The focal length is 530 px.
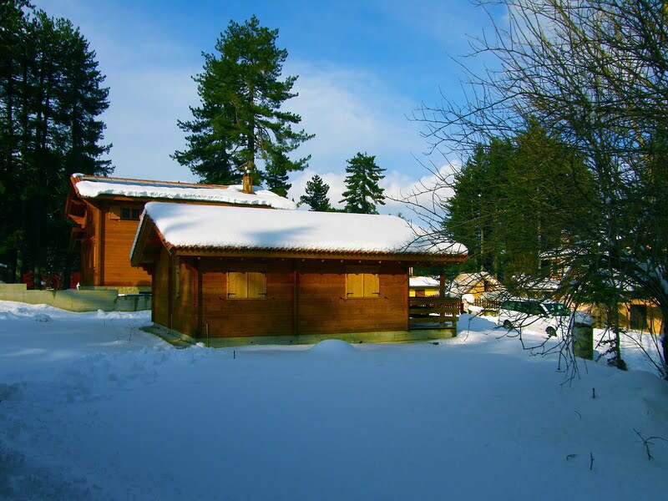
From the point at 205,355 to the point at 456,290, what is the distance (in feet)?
21.4

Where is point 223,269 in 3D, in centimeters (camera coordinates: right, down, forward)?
(-296, 50, 1408)

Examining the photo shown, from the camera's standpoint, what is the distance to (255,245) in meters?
13.8

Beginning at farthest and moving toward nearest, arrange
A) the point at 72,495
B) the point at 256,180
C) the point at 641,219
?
the point at 256,180, the point at 641,219, the point at 72,495

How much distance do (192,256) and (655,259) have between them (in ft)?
36.1

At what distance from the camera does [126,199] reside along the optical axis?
83.7 feet

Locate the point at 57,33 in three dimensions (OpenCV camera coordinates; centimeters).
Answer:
(-1766, -1383, 3359)

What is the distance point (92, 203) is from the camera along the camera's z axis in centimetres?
2541

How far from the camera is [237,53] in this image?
37.5 m

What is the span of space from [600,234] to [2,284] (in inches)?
994

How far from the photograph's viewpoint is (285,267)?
48.6ft

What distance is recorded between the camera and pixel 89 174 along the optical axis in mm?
36469

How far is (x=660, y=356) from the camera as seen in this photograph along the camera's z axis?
24.2 feet

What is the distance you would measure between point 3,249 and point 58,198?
21.3 ft

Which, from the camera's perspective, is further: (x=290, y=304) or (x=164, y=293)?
(x=164, y=293)

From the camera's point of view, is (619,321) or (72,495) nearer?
(72,495)

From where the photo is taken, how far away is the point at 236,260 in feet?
46.8

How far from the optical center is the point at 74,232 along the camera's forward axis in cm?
3139

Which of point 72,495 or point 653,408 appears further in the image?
point 653,408

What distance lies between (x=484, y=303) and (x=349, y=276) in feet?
26.7

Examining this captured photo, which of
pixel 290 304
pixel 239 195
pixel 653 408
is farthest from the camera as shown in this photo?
pixel 239 195

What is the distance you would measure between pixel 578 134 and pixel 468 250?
2.26 m

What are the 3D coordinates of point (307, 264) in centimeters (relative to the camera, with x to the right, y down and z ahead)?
(-75, 39, 1503)
